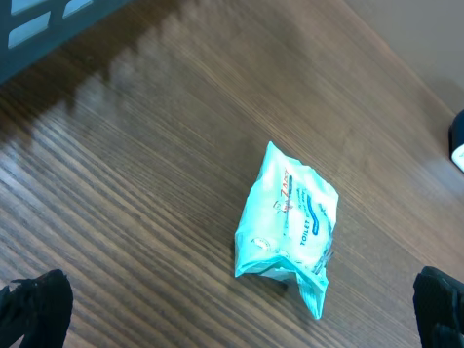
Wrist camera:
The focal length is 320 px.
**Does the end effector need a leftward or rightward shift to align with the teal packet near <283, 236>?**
I'm going with right.

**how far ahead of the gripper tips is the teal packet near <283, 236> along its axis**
Still 10.1 cm.

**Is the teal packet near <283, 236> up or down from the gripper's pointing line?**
It's down.

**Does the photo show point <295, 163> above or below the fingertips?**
Point <295, 163> appears above the fingertips in the photo.

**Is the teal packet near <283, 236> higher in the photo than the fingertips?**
Yes.

